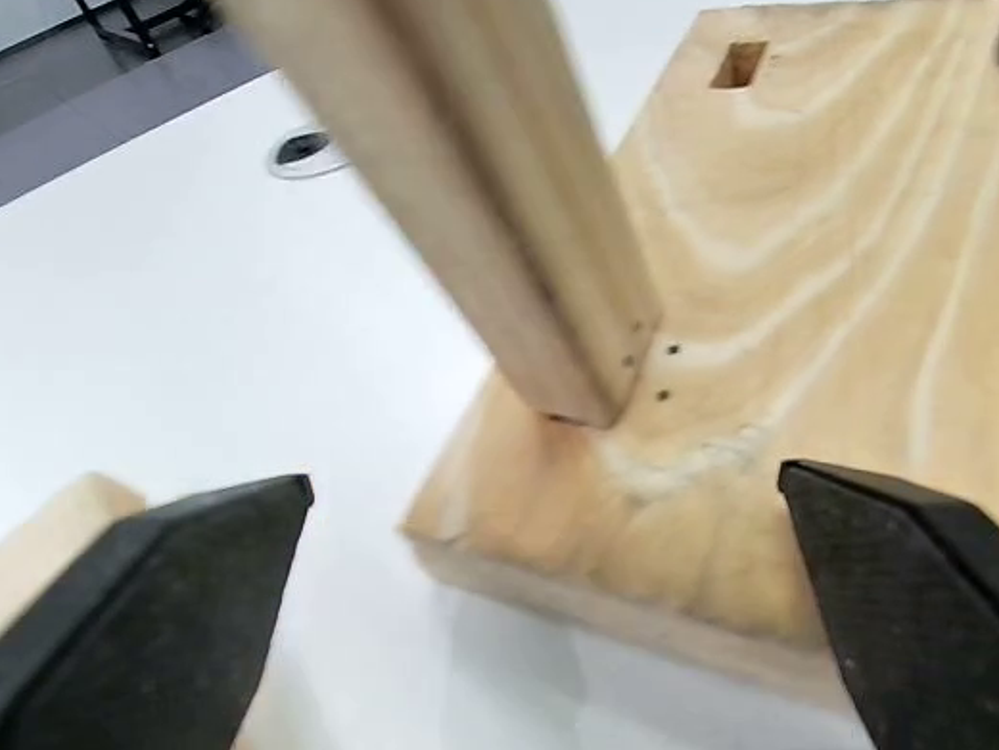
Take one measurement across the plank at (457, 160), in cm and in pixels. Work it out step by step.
Real size ≈ 3.4 cm
Edge pixels: (390, 212), (570, 75)
Apparent size = √((570 − 390)² + (212 − 75)²) = 226 px
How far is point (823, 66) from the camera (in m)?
0.176
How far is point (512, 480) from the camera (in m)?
0.125
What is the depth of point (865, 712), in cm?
7.6
